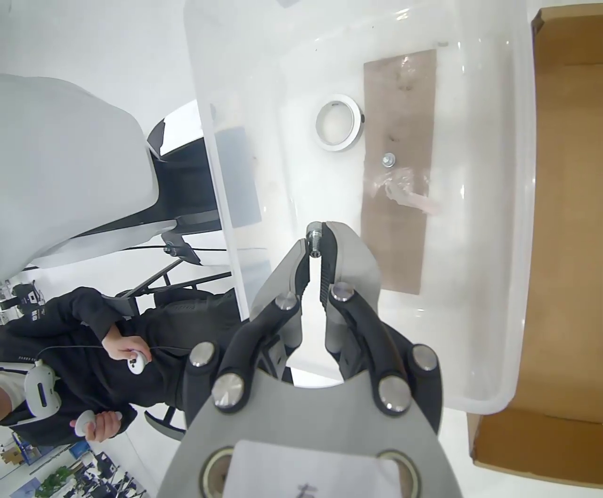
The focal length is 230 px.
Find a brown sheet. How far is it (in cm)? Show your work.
Position in the image: (400, 245)
Endpoints: (397, 291), (402, 56)
Size in the image = √((402 − 397)² + (291 − 56)²) = 235 px
Actual size ≈ 21.7 cm
Distance = focal length × actual size ÷ size in the image = 230 × 21.7 ÷ 235 = 21.2 cm
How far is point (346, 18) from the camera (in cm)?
19.5
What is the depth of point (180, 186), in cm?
70.5
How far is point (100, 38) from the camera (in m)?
1.29
